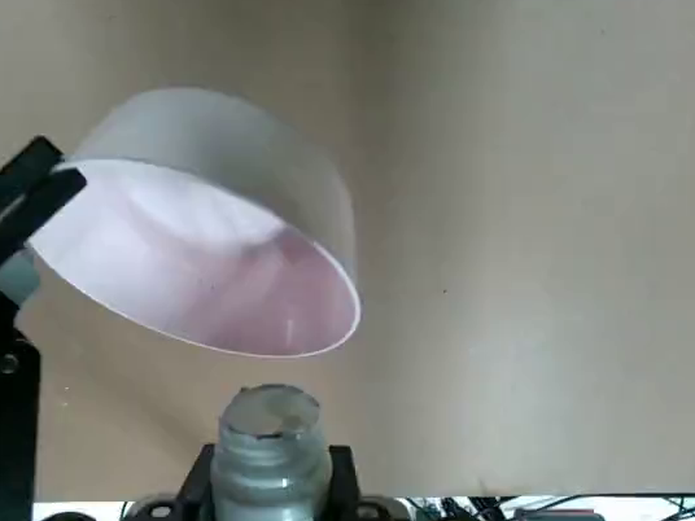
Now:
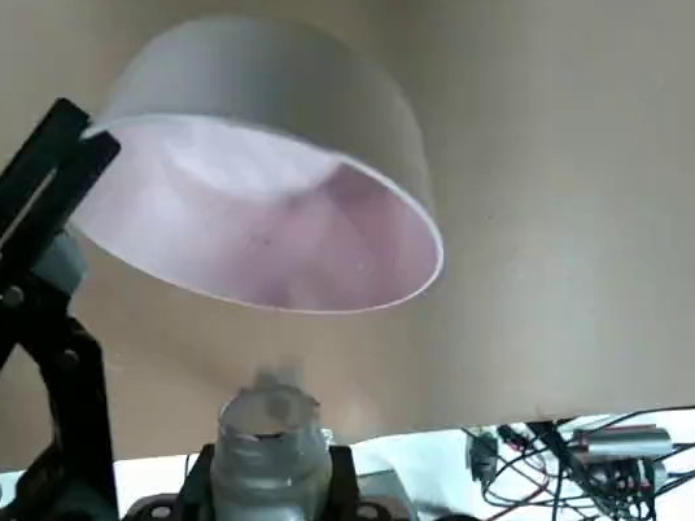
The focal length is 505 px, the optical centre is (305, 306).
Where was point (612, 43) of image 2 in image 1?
[557, 147]
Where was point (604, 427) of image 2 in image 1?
[545, 508]
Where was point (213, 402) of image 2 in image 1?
[157, 448]
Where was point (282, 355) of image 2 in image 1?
hidden
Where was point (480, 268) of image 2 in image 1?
[431, 338]
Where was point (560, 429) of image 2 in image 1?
[502, 506]
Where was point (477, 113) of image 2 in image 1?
[437, 193]
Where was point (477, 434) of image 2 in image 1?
[422, 505]
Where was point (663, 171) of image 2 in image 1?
[601, 265]
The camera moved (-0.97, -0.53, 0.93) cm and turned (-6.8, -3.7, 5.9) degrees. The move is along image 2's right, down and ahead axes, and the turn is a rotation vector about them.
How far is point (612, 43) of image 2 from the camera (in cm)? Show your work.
Same point in image 1: (557, 147)
Lens distortion: small
Without the rotation = (557, 147) rotated by (6.8, 3.7, -5.9) degrees = (591, 42)
Disparity in x = 591 - 612 = -21 px
Pixels from centre = 591 - 305 = 286 px
Depth = (focal length * move right - pixels from centre * move ahead) / disparity = (505 * (-0.97) - 286 * 0.93) / (-21) = (-489.85 - 265.98) / (-21) = -755.83 / (-21) = 36.0 cm
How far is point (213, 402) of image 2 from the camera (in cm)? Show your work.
Same point in image 1: (157, 448)
Lens distortion: small
Without the rotation = (157, 448) rotated by (6.8, 3.7, -5.9) degrees = (207, 396)
Disparity in x = 207 - 213 = -6 px, too small to triangulate
Depth by eye ≈ 61.8 cm
